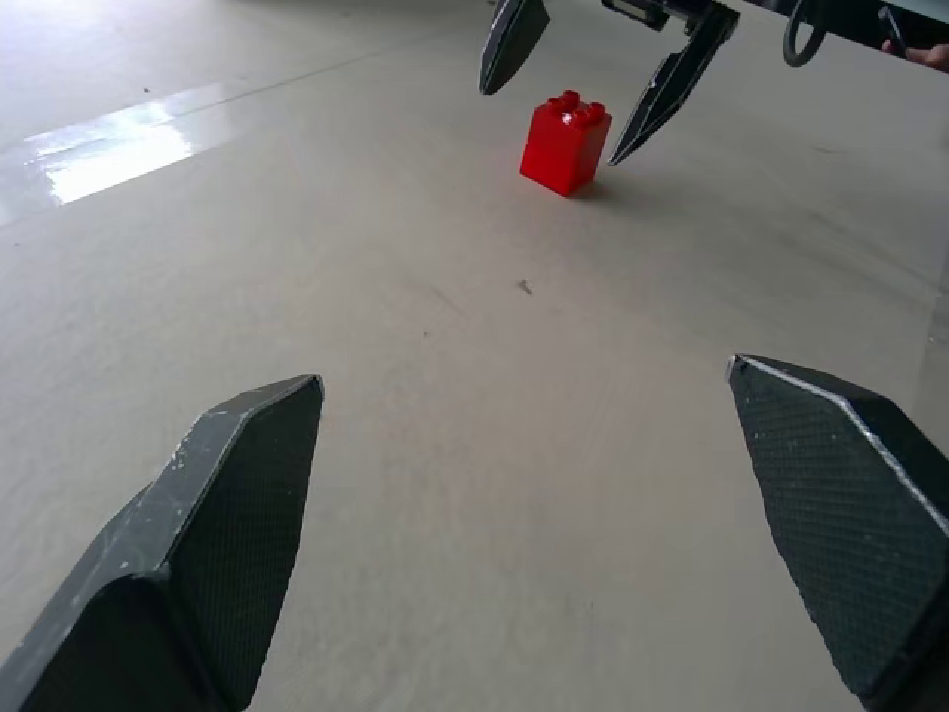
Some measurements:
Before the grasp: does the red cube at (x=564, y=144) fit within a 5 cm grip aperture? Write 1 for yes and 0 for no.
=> 1
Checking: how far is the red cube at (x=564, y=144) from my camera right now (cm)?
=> 29
